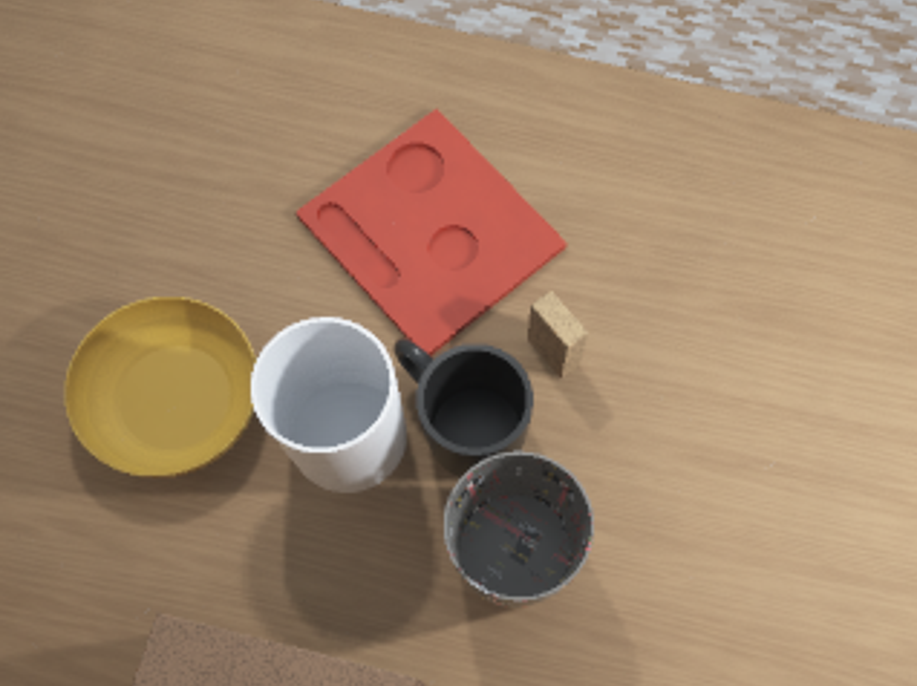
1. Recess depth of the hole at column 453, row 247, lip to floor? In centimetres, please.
0.6cm
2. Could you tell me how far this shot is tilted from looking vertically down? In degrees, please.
21 degrees
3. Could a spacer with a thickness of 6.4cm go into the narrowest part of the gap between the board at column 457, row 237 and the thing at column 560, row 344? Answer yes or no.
no
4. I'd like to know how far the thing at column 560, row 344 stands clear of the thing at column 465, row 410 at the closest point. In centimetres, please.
3.5cm
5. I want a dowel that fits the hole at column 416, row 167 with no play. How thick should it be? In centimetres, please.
4.2cm
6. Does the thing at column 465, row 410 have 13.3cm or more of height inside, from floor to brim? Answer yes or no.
no
